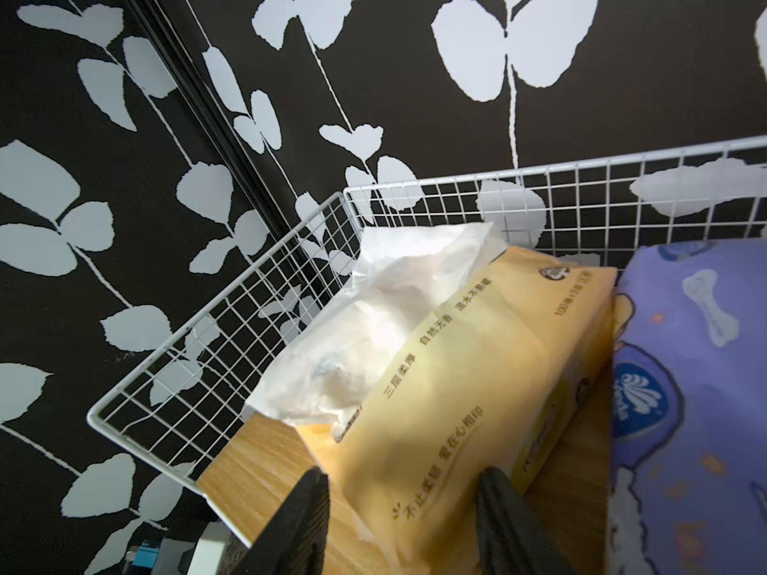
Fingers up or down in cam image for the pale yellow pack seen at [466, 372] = up
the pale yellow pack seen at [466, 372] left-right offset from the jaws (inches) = 0.8 to the right
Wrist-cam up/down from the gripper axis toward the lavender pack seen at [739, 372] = up
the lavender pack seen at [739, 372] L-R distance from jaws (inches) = 3.6 to the right
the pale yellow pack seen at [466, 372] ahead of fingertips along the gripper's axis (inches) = 0.8
